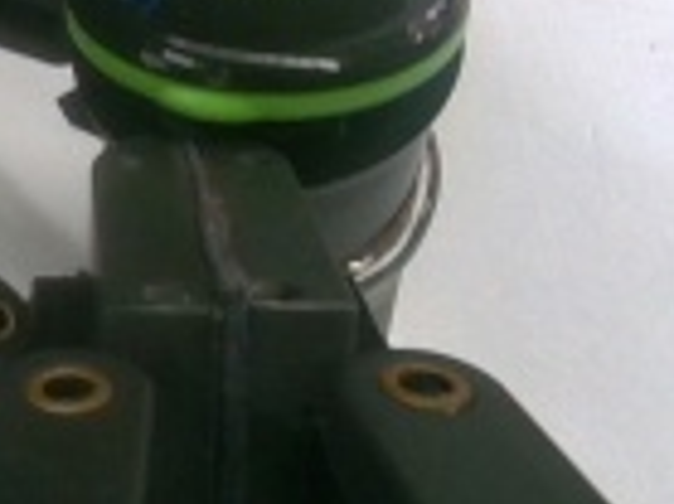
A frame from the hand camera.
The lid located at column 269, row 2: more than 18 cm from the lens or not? No
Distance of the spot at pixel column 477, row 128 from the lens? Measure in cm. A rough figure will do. Somewhere near 23 cm.
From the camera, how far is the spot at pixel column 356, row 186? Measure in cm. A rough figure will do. About 10 cm from the camera.
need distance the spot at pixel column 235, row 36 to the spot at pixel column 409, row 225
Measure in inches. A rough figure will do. It's about 1 in.
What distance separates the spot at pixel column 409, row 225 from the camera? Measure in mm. Roughly 109 mm.
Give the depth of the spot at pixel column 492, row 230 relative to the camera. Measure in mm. Its depth is about 222 mm.
